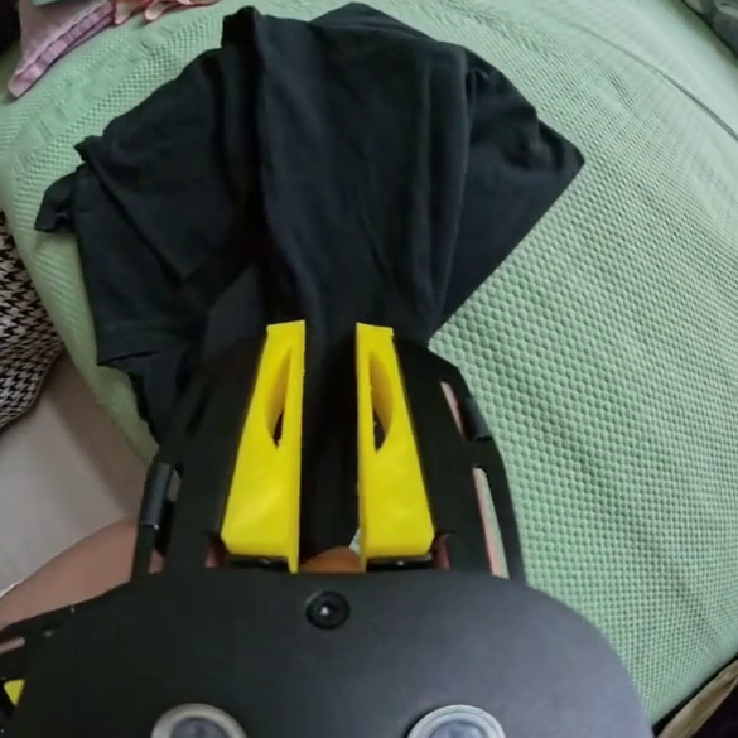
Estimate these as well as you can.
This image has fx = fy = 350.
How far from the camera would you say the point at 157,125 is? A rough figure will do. ~21 centimetres
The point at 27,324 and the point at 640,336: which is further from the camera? the point at 27,324
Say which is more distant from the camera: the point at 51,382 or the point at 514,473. the point at 51,382
